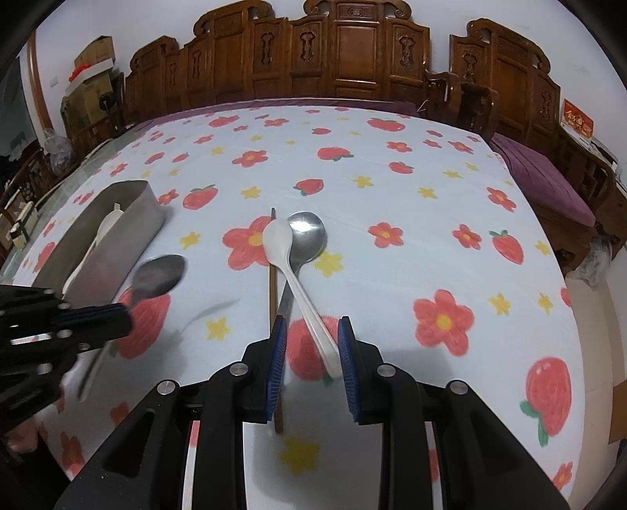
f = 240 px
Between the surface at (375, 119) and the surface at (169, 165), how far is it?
42.5 centimeters

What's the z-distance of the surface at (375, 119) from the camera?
43.9 centimeters

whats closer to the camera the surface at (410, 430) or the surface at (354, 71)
the surface at (410, 430)

